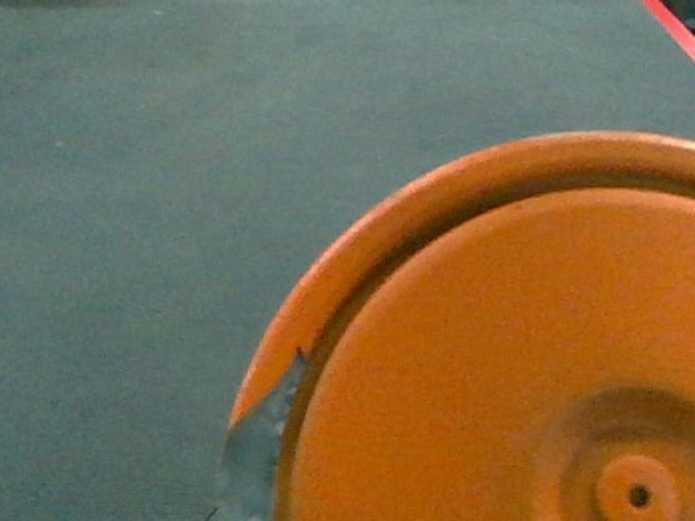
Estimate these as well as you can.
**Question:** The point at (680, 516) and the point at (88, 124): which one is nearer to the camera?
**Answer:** It looks like the point at (680, 516) is nearer.

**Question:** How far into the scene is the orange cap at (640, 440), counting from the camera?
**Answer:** Around 7.4 centimetres.

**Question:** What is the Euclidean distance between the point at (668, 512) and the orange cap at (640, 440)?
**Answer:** My estimate is 0.7 centimetres.

